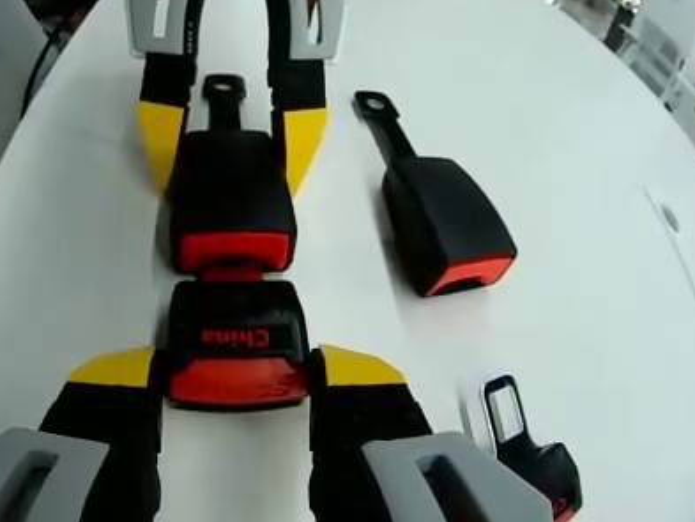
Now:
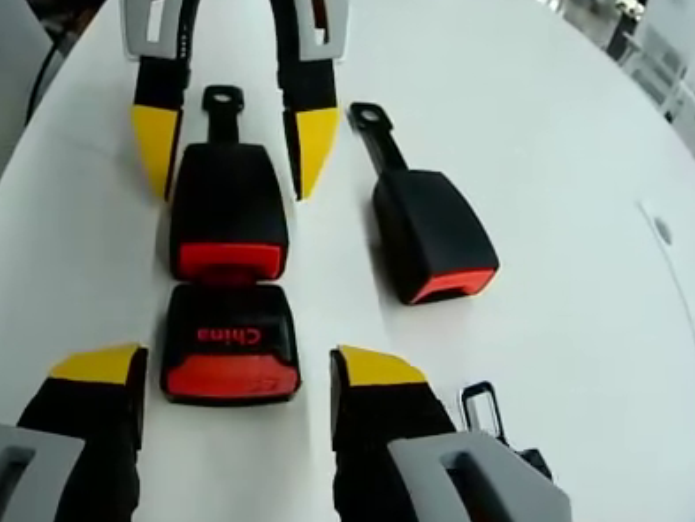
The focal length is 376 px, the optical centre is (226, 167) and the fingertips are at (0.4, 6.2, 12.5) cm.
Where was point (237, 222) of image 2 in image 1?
[241, 212]
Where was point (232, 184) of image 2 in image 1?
[235, 171]
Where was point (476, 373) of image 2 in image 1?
[497, 366]
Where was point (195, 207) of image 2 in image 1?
[196, 198]
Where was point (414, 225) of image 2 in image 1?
[428, 213]
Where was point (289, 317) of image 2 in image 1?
[300, 315]
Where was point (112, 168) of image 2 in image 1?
[115, 157]
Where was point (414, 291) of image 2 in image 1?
[430, 282]
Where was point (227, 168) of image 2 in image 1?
[229, 155]
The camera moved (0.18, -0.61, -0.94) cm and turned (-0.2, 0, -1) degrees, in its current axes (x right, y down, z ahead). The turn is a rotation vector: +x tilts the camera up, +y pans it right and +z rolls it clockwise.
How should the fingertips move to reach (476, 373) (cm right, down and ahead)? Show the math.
Match in image 1: (497, 366)
Lens distortion: too large to triangulate
Depth ≈ 13.3 cm
Right of the camera ≈ 12.2 cm
Down from the camera ≈ 10.1 cm
Offset = (right, down, depth) − fingertips = (12.2, 10.1, 13.3) − (0.4, 6.2, 12.5) = (11.8, 3.9, 0.8) cm
If I closed now, would that point be between the fingertips? no
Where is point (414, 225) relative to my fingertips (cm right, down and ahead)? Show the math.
Match in image 1: (428, 213)
Lens distortion: too large to triangulate
Depth ≈ 16.0 cm
Right of the camera ≈ 8.9 cm
Down from the camera ≈ 2.7 cm
Offset = (right, down, depth) − fingertips = (8.9, 2.7, 16.0) − (0.4, 6.2, 12.5) = (8.5, -3.5, 3.5) cm
If I closed now, would that point be between the fingertips? no
